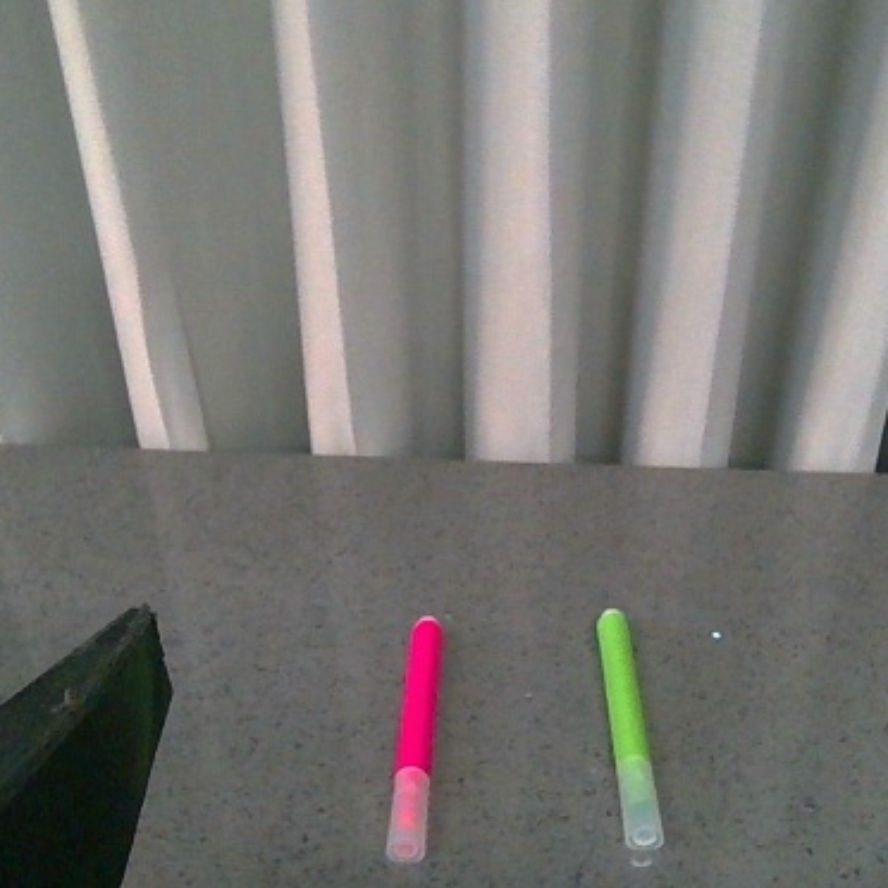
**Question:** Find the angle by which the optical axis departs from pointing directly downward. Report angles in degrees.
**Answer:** about 61 degrees

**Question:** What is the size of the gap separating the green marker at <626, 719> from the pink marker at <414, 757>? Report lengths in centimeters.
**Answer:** about 8 cm

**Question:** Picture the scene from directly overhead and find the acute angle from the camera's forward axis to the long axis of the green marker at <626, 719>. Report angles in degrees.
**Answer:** about 3 degrees

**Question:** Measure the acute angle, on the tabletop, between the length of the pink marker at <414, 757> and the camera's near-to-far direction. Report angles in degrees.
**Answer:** about 4 degrees

